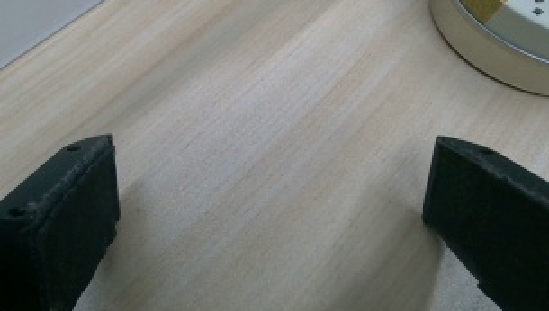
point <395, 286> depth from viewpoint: 10.0 centimetres
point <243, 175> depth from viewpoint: 10.8 centimetres
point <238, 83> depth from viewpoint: 12.1 centimetres
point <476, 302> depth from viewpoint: 10.1 centimetres
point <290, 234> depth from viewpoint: 10.3 centimetres
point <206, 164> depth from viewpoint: 10.9 centimetres
